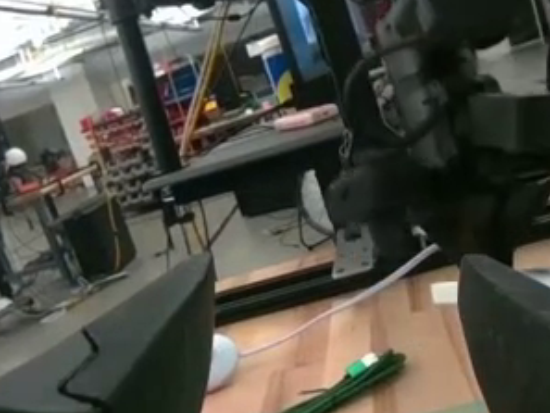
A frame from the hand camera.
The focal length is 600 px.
Tell me if point column 176, row 286 is nearer to the camera than 50 millimeters.
no
what is distance of point column 150, row 10 to the camera
I need it in mm.
Approximately 1177 millimeters.
Report the point-to-point distance between point column 176, row 286 and point column 506, row 400. I need it in mm.
Approximately 52 millimeters.
which is nearer, point column 63, row 221 or point column 426, row 202
It looks like point column 426, row 202 is nearer.
Tell me the distance from the viewpoint to point column 91, row 52. I need it in mm.
It's roughly 4779 millimeters from the lens.
what is distance of point column 67, row 12 to the camera
I need it in mm.
Depth: 4630 millimeters.
Along the viewing direction, how far away is point column 506, row 400 (mm)?
89 millimeters from the camera.
